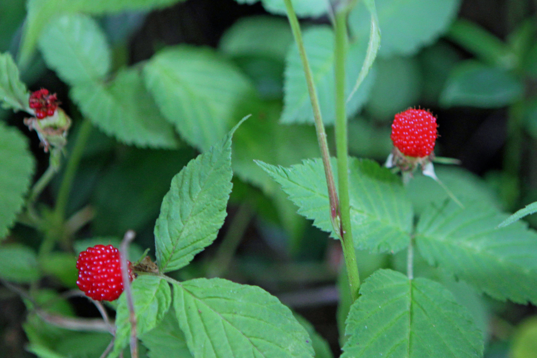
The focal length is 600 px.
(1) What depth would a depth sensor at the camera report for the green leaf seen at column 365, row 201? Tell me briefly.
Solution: Depth: 18 centimetres.
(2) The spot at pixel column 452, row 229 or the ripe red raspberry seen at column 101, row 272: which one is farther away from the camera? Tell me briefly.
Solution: The spot at pixel column 452, row 229, by depth.
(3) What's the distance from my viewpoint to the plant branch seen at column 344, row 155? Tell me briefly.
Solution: I'd estimate 15 centimetres.
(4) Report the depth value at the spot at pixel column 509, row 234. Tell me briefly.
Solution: Depth: 18 centimetres.
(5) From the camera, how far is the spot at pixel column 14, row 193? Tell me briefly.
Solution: Looks like 20 centimetres.
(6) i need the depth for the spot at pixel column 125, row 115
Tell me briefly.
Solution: 23 centimetres or so.
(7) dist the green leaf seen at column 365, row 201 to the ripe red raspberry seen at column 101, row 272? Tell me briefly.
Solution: Around 8 centimetres, point to point.
